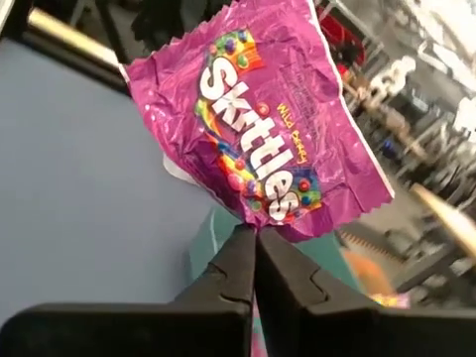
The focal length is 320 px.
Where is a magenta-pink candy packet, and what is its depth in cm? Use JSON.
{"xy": [236, 88], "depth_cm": 10.0}
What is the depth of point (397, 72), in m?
3.712
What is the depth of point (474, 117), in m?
3.962
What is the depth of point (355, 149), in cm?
10.5
